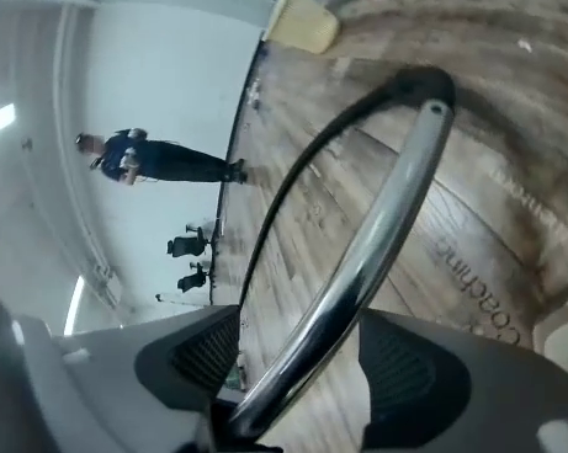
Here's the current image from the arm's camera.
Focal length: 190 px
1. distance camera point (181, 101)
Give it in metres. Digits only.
2.28
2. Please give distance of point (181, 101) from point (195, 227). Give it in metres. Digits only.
2.61
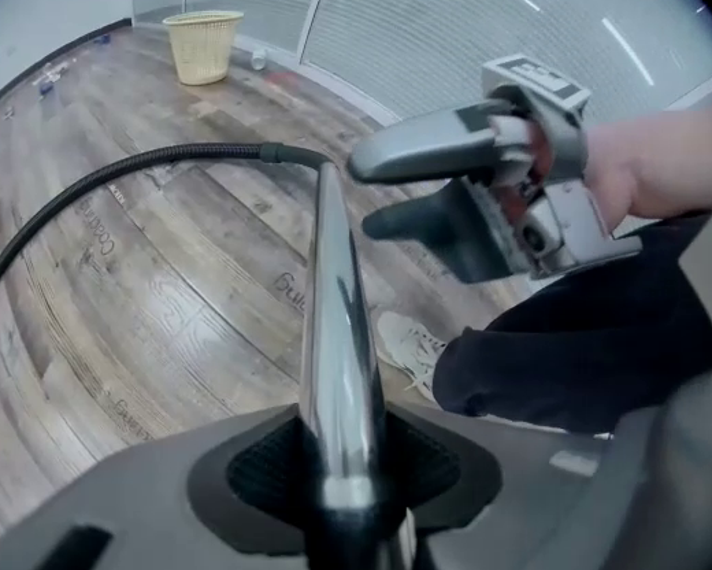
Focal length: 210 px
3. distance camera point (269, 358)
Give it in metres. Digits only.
0.34
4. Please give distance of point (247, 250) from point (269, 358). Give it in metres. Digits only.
0.22
